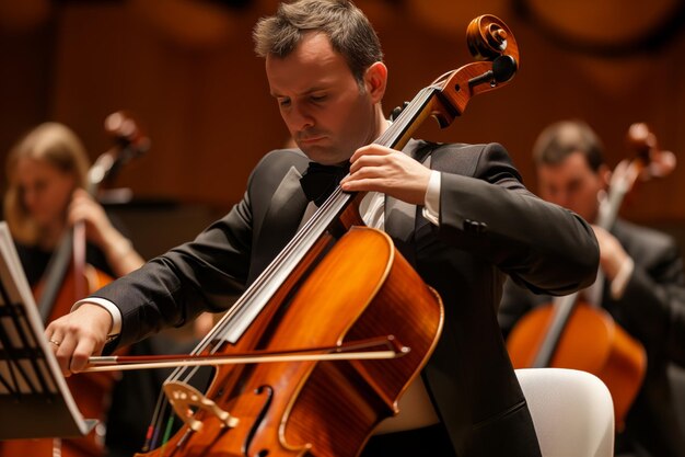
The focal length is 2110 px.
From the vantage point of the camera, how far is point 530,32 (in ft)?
24.5

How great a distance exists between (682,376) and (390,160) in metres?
3.24

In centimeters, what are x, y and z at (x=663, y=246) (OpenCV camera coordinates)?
(90, 5, 593)

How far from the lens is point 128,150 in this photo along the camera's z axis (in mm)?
6484

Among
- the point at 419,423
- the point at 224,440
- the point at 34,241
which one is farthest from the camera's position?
the point at 34,241

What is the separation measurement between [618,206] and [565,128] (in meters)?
0.46

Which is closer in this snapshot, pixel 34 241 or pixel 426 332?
pixel 426 332

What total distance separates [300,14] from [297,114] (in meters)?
0.16

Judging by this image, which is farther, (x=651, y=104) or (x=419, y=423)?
(x=651, y=104)

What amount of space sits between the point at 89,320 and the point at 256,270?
365mm

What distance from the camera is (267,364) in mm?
2461

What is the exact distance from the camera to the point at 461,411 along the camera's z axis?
8.83ft

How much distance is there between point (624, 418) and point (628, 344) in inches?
8.6

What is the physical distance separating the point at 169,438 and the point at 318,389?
0.23 metres

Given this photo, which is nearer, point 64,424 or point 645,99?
point 64,424

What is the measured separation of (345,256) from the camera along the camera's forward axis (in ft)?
8.57

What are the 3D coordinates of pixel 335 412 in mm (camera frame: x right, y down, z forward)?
(-8, 210, 2406)

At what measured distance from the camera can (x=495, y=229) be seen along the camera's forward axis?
8.44 ft

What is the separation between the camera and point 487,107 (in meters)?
7.55

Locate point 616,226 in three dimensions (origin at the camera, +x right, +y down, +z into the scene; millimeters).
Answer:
(779, -6, 5984)

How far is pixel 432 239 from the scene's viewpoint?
9.25 feet

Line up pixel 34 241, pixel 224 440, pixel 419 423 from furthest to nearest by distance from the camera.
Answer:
pixel 34 241
pixel 419 423
pixel 224 440

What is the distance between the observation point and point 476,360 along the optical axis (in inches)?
108
